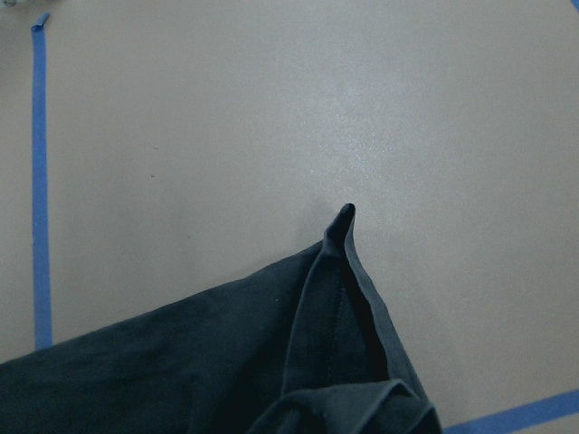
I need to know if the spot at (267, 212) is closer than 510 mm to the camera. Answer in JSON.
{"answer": true}

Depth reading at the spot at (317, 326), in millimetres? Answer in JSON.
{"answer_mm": 218}

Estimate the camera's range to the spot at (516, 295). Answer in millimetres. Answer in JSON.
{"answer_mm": 229}

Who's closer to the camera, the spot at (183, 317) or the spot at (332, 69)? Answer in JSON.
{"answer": "spot at (183, 317)"}

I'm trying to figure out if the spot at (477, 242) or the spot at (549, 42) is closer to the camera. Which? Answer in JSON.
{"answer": "spot at (477, 242)"}

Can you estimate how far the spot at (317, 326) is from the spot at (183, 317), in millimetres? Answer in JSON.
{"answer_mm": 75}

